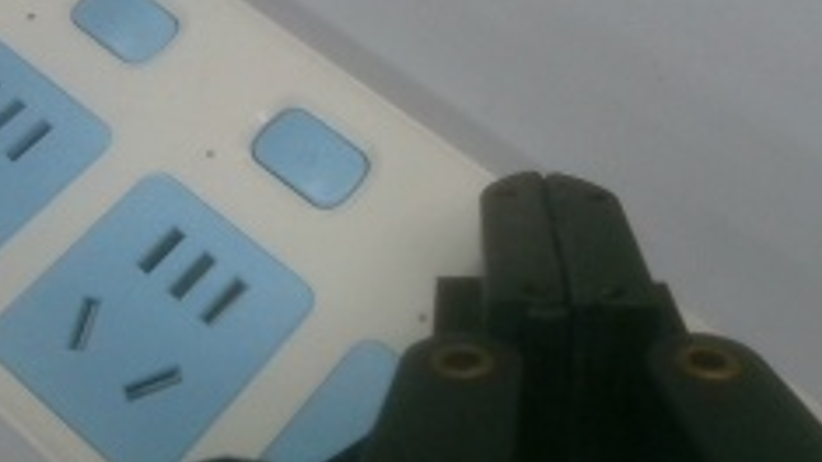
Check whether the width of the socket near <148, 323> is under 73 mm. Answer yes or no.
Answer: Yes
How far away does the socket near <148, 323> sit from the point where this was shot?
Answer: Approx. 10.8 cm
